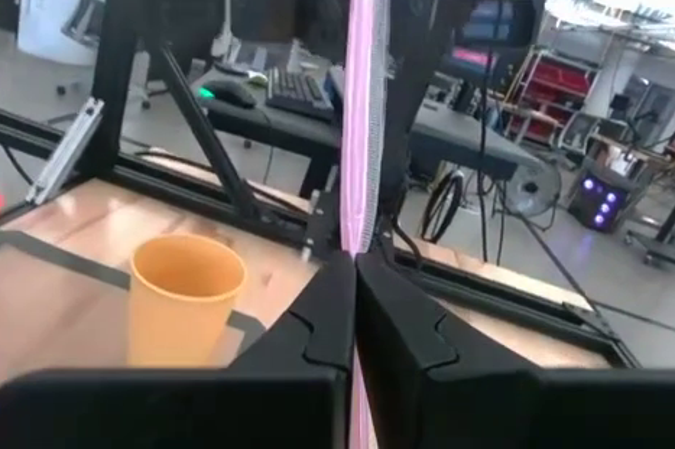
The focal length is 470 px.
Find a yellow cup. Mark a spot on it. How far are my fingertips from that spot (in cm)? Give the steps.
Where the fingertips would meet: at (355, 271), depth ~ 10.9 cm
Yellow cup: at (187, 269), depth ~ 36.1 cm
Ahead = object depth - fingertip depth = 36.1 - 10.9 = 25.2 cm
Right of the fingertips ~ -10.5 cm
Down from the fingertips ~ 4.1 cm
Straight-line distance = sqrt(ahead**2 + right**2 + down**2) = sqrt(25.2**2 + (-10.5)**2 + 4.1**2) = 27.6 cm
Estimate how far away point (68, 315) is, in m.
0.397
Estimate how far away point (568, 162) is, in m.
4.932
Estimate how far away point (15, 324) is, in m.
0.370
